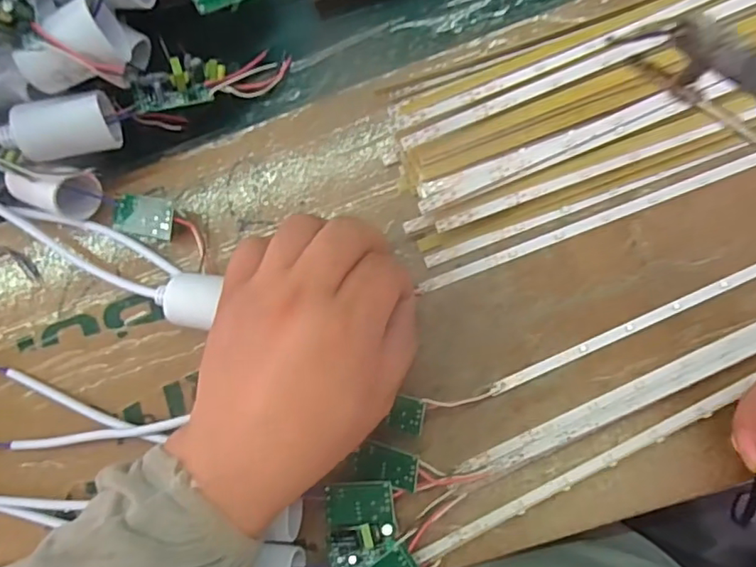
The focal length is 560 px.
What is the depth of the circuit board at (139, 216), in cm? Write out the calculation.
Edges: (111, 219), (173, 219)
Real size: about 3.4 cm
Size in the image = 173 - 111 = 62 px
Distance = focal length * real size / size in the image = 560 * 3.4 / 62 = 30.7 cm
